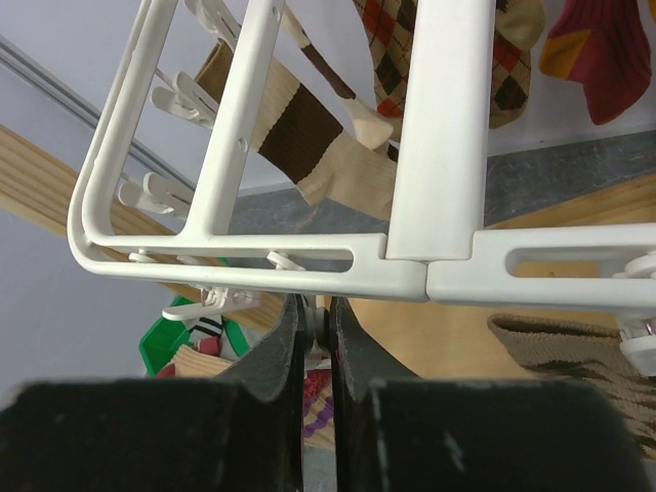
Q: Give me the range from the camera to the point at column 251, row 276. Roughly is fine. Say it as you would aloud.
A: thirteen centimetres
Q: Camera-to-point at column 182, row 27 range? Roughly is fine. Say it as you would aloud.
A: sixty centimetres
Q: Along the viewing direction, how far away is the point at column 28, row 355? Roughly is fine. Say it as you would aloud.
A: seventy-two centimetres
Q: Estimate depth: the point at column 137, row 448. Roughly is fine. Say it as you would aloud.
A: three centimetres
